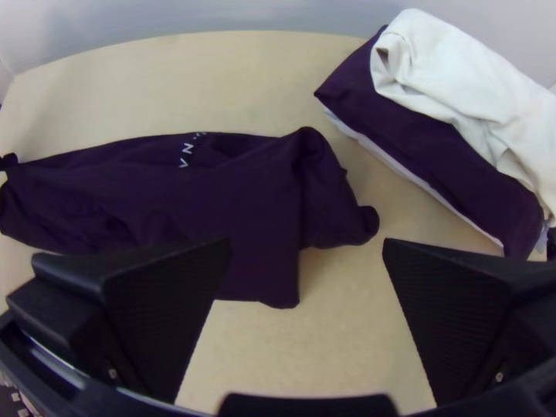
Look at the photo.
- Which lies at the greater depth: the point at column 139, row 258 or the t-shirt near column 171, row 193?
= t-shirt near column 171, row 193
- How far is the point at column 127, row 159 from me, looking through this camera in centimeters? Number only.
= 26.2
- Which sits in front relative to the camera, the point at column 522, row 116 or the point at column 289, row 28?
= point at column 522, row 116
- For the point at column 509, row 268 and the point at column 409, row 235, which is farther from the camera?
= point at column 409, row 235
- From where this photo was taken, how far away is the point at column 454, row 124 in centimeters? Number only.
= 18.6
- How far apart are the t-shirt near column 171, row 193 and the point at column 509, row 268 in real space, point to point in centimeters? Number only.
= 24.6
